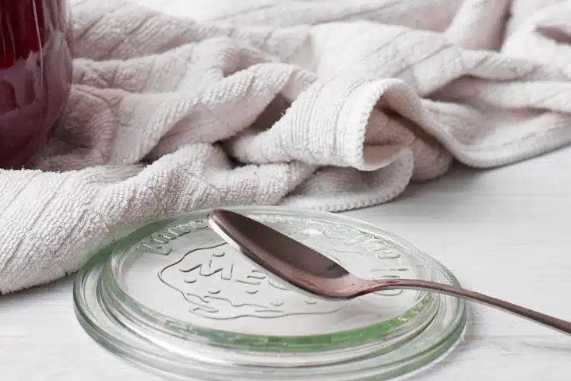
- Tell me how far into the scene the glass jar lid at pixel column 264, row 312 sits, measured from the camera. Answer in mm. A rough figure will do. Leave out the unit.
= 583
